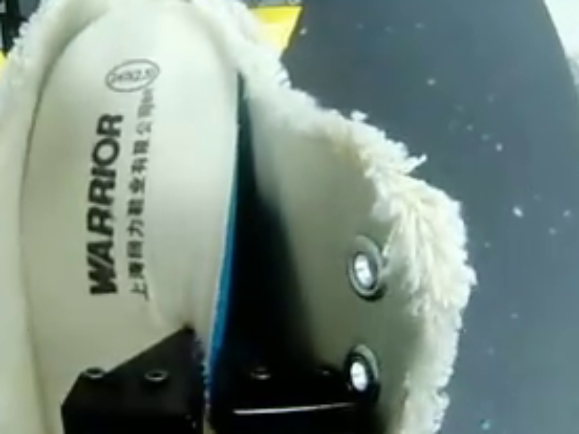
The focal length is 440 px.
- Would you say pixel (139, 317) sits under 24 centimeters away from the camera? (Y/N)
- Y
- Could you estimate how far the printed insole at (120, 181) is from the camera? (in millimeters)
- 120 millimeters
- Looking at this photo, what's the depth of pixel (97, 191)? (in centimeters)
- 11.9 centimeters
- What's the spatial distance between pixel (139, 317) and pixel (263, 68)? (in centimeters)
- 7.8 centimeters
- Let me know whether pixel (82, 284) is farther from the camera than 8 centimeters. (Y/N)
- Y
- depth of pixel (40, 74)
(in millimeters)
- 121 millimeters
